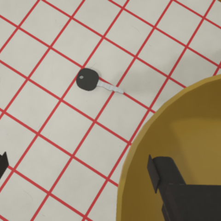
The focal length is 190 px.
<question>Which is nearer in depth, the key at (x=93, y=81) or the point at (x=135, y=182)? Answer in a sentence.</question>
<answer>The point at (x=135, y=182) is closest.</answer>
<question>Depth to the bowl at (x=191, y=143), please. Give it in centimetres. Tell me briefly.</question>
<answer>Roughly 19.4 cm from the viewpoint.</answer>
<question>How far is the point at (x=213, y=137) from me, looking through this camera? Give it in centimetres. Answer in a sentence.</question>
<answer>It's roughly 19.5 cm from the lens.</answer>
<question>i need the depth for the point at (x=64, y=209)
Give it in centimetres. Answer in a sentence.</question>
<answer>I'd say 17.7 cm.</answer>
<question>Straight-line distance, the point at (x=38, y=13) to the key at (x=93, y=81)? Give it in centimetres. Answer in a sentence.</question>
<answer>I'd say 9.6 cm.</answer>
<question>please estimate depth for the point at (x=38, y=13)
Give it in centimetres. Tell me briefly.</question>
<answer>19.9 cm.</answer>
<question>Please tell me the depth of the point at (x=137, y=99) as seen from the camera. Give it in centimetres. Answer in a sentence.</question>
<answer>Its depth is about 19.9 cm.</answer>
